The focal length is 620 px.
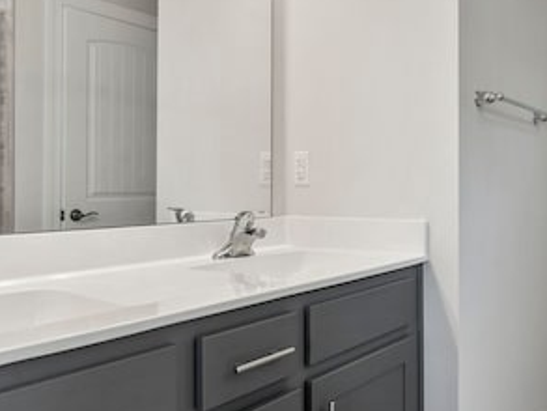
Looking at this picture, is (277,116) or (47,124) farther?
(277,116)

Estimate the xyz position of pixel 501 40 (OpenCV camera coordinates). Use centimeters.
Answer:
(75, -55, 197)

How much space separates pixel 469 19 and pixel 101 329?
137 centimetres

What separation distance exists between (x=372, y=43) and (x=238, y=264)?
2.53ft

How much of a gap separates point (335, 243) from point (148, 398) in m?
1.05

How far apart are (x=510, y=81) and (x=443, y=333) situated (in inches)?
36.6

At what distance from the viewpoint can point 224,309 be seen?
112 cm

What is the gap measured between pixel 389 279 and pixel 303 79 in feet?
2.59

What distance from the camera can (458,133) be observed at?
5.50 feet

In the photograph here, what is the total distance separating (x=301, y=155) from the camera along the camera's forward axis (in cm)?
205

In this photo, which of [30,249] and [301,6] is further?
[301,6]

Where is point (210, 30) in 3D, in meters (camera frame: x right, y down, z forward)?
(-0.18, -0.53, 1.96)

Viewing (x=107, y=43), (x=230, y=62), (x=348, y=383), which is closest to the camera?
(x=348, y=383)

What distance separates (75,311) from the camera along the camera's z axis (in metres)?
1.28

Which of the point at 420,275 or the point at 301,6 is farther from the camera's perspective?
the point at 301,6

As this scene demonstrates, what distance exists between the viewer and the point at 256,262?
1.82 metres

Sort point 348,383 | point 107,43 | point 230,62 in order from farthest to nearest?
point 230,62 → point 107,43 → point 348,383

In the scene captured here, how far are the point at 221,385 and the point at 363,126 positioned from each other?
1031 millimetres

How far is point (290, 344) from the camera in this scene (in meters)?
1.27

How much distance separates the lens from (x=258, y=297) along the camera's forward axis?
118cm

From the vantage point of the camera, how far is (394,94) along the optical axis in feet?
5.94

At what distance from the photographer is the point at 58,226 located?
1.56m

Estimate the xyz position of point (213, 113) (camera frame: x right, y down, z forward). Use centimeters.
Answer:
(-17, -28, 197)
